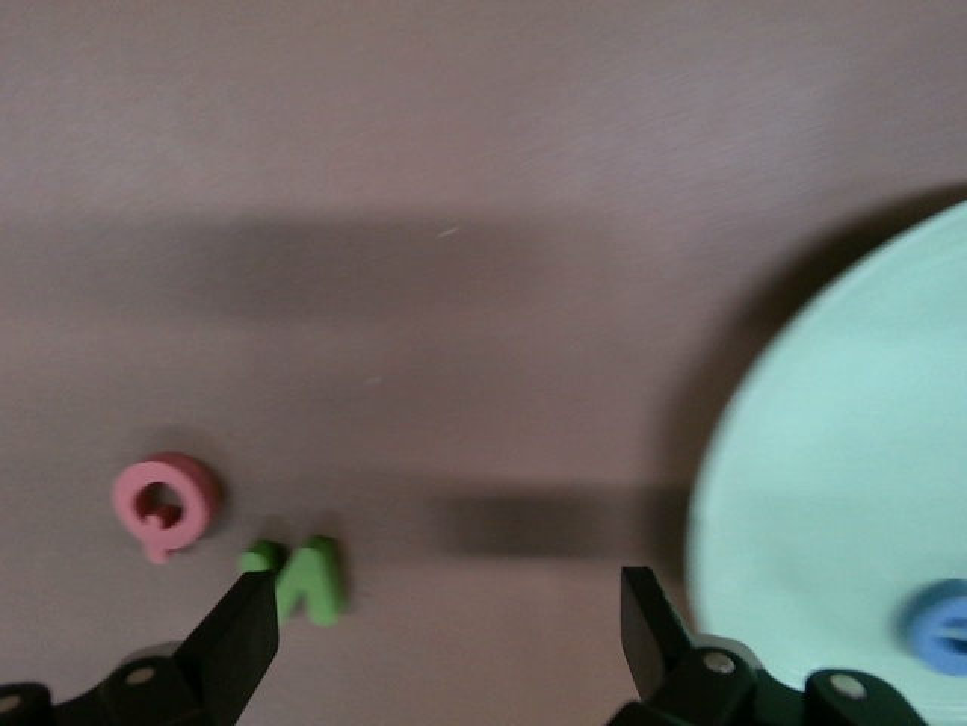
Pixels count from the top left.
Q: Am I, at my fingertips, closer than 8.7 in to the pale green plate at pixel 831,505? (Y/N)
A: Y
